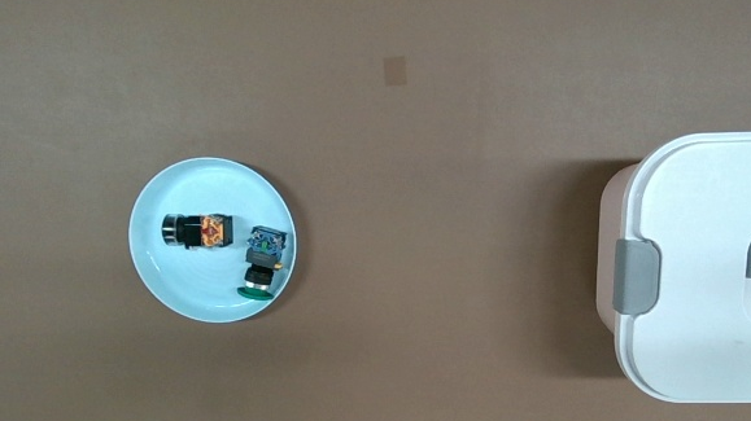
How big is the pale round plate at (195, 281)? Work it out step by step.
Physical size ≈ 18.3 cm
Opposite edges: (130, 240), (295, 240)
Size in pixels = 295 - 130 = 165 px
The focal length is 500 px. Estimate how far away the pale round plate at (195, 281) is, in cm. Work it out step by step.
Depth = focal length · physical size / size in pixels = 500 · 18.3 / 165 = 55.5 cm
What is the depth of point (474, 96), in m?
0.55
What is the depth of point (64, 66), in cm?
54.2
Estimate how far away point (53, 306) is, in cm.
58.6
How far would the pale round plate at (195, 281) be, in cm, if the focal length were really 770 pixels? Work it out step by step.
Depth = focal length · physical size / size in pixels = 770 · 18.3 / 165 = 85.4 cm
